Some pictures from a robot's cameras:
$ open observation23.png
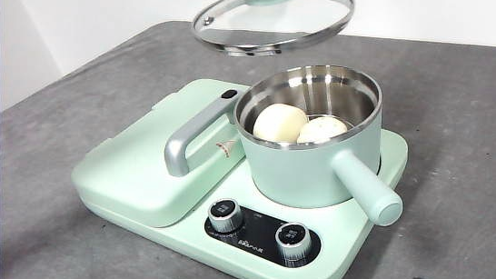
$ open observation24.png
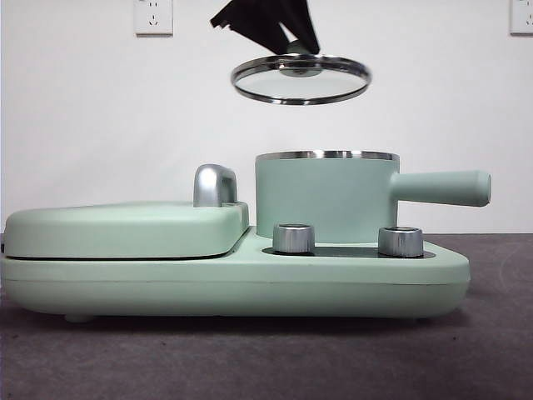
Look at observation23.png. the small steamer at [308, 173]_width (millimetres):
140
